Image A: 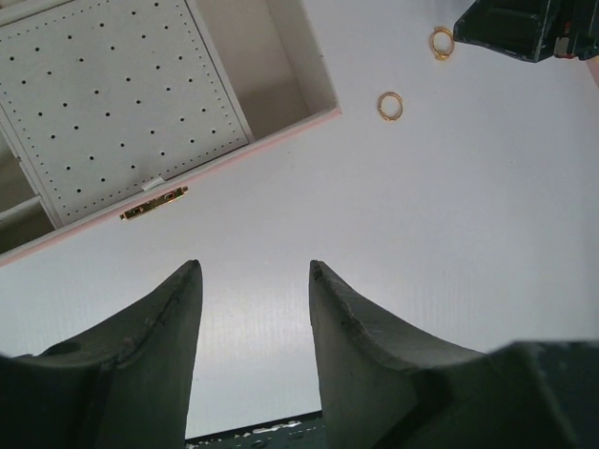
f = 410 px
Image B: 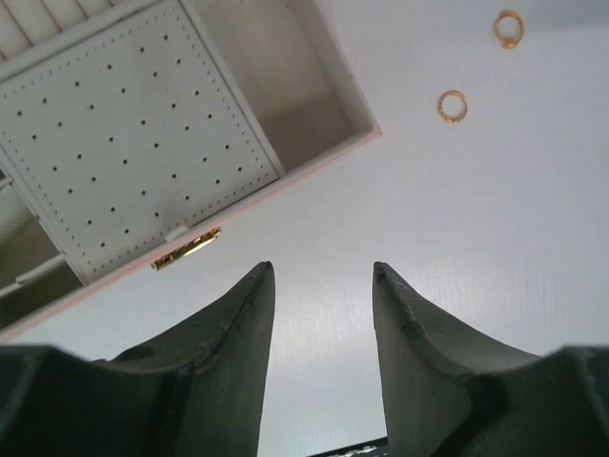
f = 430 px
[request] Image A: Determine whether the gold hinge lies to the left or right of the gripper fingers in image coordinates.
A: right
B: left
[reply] B
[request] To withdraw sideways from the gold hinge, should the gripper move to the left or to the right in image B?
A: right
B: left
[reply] A
